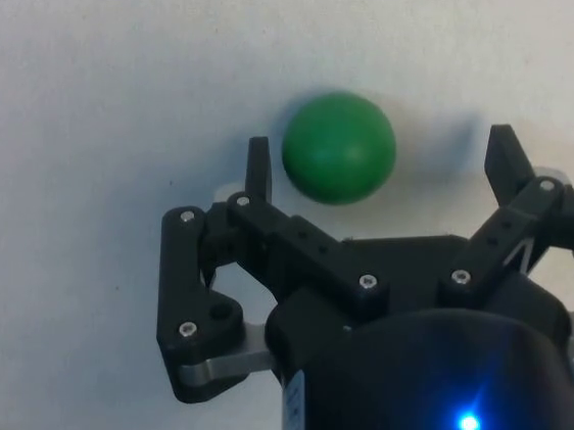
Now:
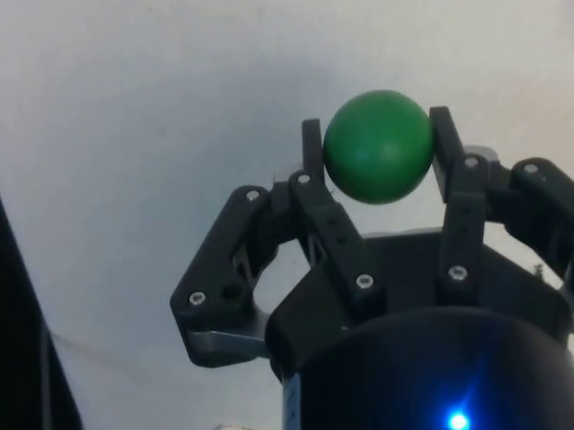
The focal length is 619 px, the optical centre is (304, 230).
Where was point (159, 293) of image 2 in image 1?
[99, 358]
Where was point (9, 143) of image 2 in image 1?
out of view
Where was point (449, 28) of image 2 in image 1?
[524, 26]
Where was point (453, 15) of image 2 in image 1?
[533, 9]
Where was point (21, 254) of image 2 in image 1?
out of view
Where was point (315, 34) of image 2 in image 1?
[329, 28]
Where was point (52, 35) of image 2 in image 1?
out of view
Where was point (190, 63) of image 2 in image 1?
[143, 64]
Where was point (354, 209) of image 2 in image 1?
hidden
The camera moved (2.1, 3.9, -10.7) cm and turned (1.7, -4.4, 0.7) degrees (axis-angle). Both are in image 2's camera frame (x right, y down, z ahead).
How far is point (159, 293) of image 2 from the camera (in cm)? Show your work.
In image 1: (99, 358)
Lens distortion: small
Without the rotation = (99, 358) rotated by (-1.7, 4.4, -0.7) degrees = (151, 376)
Disparity in y = 376 - 293 = 83 px
Pixels from centre = 376 - 230 = 146 px
Depth = (focal length * move down - pixels from centre * move ahead) / disparity = (619 * 3.9 - 146 * (-10.7)) / 83 = (2414.1 - (-1562.2)) / 83 = 3976.3 / 83 = 47.9 cm
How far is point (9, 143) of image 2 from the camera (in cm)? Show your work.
In image 1: out of view, so can't triangulate
Estimated depth ~ 40.3 cm
